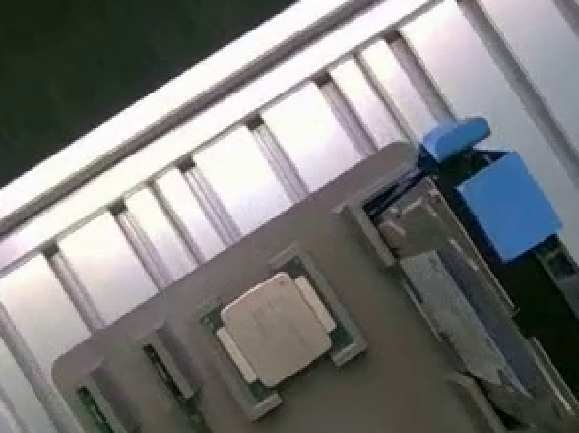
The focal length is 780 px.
> A vertical line sweeps across the photo from right to left. Which does it reach last, the square processor or the hard drive?
the square processor
> To move the hard drive to the centre of the picture, should it be slid left or right?
left
> Would the square processor take up less of the picture if it were relocated to the hard drive's position?
no
> If something struck the grey holder located at (385, 432) on its left as seen in the photo, would the grey holder located at (385, 432) move toward the middle or the edge of the frame?
the edge
